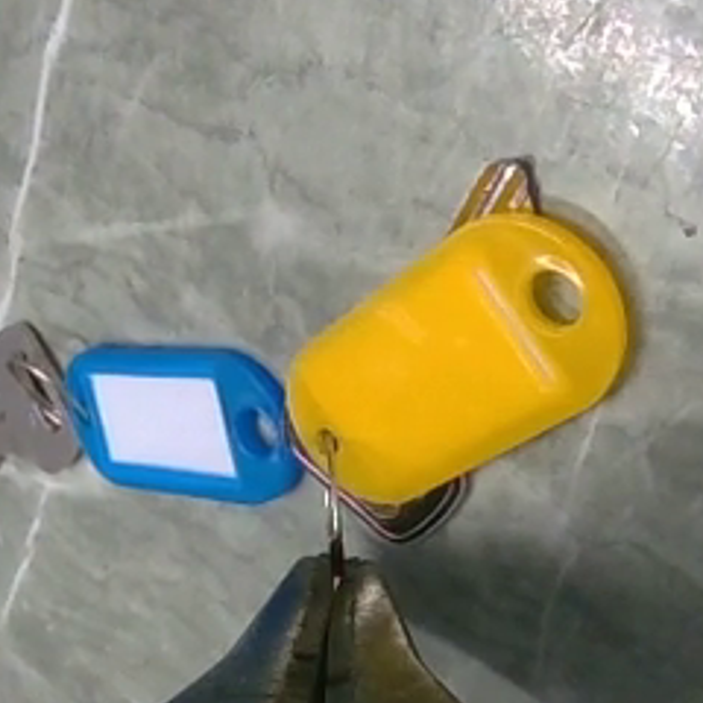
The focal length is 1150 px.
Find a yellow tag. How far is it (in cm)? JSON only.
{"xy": [493, 338], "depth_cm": 11.3}
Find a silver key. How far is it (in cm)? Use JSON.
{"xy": [24, 426], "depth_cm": 19.8}
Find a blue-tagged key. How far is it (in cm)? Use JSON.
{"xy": [183, 420], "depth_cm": 16.2}
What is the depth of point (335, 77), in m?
0.122
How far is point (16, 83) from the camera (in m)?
0.161
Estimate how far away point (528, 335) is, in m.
0.111
